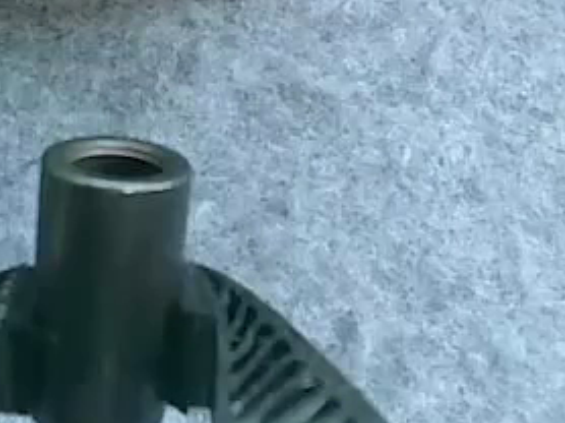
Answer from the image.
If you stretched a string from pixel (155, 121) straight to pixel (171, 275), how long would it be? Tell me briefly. Around 0.100 m.
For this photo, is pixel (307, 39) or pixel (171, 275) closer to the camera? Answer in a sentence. It looks like pixel (171, 275) is nearer.
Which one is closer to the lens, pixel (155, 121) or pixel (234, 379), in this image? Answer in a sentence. Pixel (234, 379) is the nearer one.
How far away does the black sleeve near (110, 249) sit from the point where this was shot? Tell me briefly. Maybe 0.109 m.
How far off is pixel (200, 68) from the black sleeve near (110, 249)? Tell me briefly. About 0.113 m.
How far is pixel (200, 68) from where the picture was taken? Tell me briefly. Roughly 0.215 m.
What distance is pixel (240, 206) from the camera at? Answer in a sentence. I'd say 0.207 m.
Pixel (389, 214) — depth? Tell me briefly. Roughly 0.212 m from the viewpoint.
